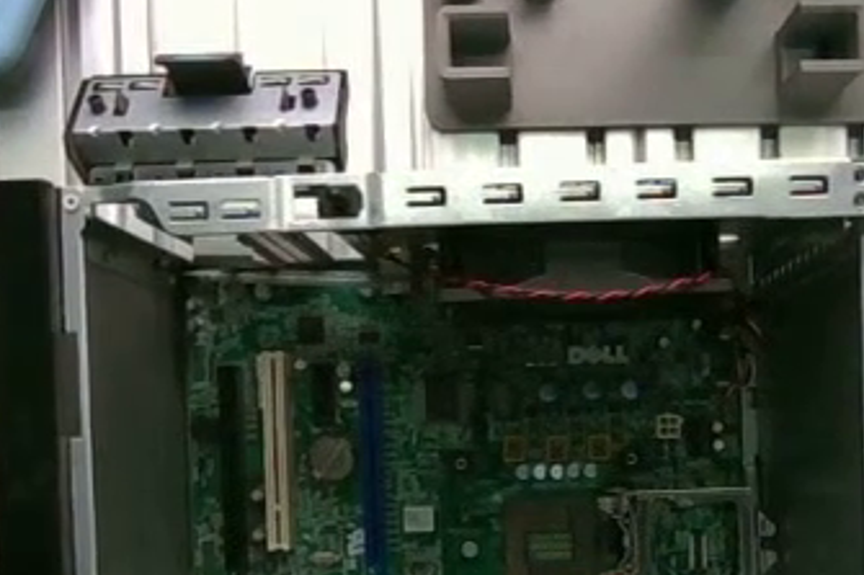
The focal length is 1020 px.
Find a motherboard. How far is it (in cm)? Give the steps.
Position in the image: (421, 465)
Edges: (197, 547), (762, 533)
Span in pixels = sqrt((762 - 197)**2 + (547 - 533)**2) = 565 px
Actual span ~ 24.6 cm
Depth = focal length * actual span / span in pixels = 1020 * 24.6 / 565 = 44.4 cm
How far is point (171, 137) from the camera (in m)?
0.33
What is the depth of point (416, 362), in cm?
45.0
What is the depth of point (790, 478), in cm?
40.3
